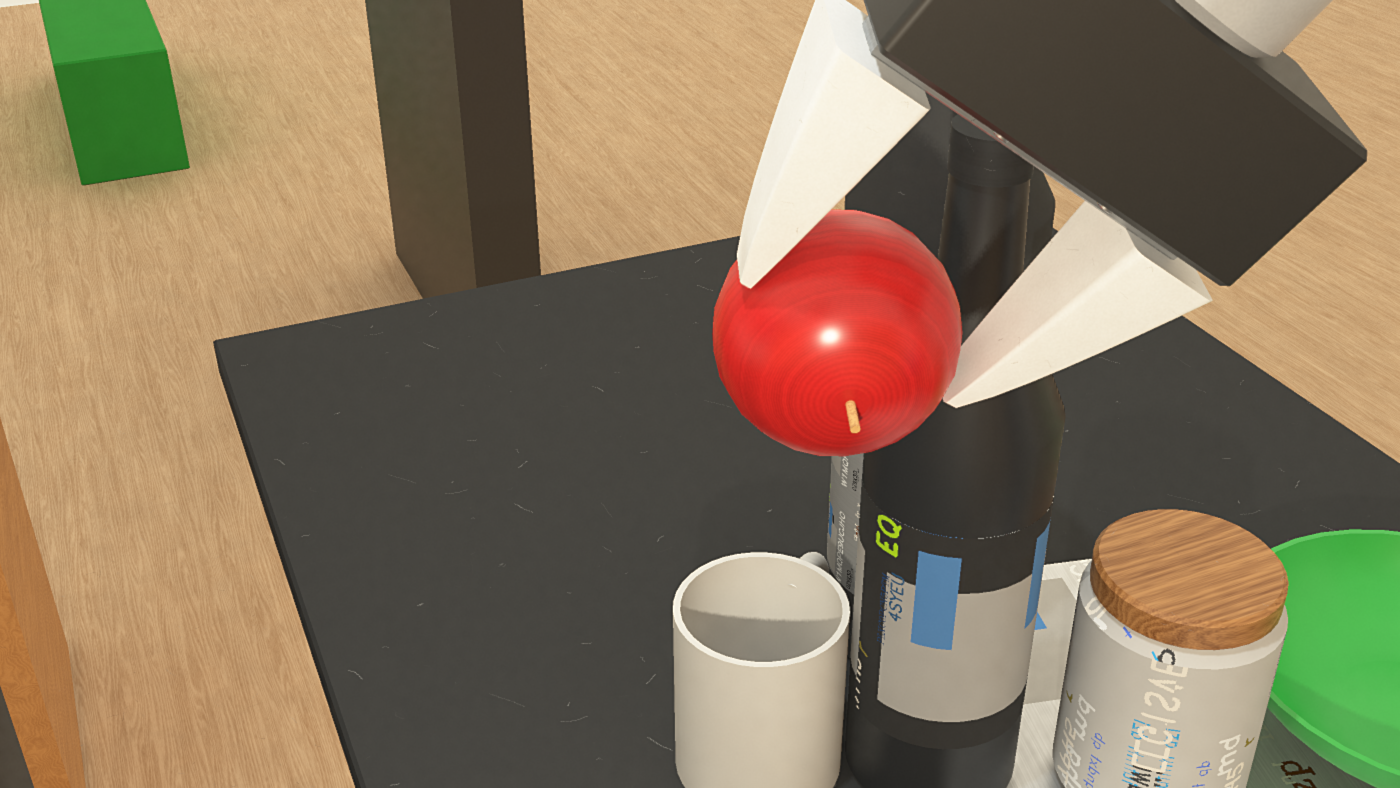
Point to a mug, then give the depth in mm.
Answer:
(760, 701), 616 mm

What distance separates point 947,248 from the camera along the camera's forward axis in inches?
21.37

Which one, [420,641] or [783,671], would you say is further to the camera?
[420,641]

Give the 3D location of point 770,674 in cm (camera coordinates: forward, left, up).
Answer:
(60.8, -2.8, -11.3)

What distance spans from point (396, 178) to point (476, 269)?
0.536 m

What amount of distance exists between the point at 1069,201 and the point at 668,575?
2.622m

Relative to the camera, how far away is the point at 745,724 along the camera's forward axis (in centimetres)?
62.4

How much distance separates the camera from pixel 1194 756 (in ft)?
1.998

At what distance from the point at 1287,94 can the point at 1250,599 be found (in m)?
0.300

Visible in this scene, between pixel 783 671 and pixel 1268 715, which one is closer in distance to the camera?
pixel 783 671

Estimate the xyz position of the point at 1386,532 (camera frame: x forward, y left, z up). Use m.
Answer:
(0.750, -0.340, -0.069)

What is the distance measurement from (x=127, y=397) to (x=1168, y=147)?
8.149ft

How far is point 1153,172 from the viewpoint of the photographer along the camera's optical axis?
0.351 m

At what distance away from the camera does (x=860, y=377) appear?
384 mm

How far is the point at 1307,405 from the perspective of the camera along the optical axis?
935mm

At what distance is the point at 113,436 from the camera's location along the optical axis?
2478mm

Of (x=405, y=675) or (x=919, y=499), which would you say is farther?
(x=405, y=675)

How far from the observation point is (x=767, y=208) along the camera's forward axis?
36.8cm
